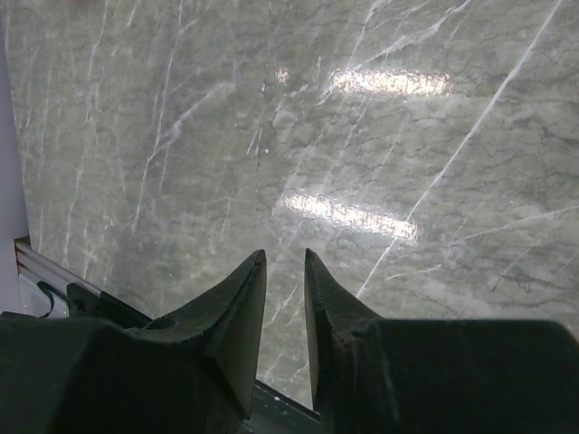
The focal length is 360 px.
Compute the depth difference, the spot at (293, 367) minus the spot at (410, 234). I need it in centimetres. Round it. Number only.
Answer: 9
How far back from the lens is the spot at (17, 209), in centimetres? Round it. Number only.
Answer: 66
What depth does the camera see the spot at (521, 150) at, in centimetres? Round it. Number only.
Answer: 23
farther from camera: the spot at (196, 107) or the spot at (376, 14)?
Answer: spot at (196, 107)
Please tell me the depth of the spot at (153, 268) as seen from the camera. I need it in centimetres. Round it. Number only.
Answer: 46
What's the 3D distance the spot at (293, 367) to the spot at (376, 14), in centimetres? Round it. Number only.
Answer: 33
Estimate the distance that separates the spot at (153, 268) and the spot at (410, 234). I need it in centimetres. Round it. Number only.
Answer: 34
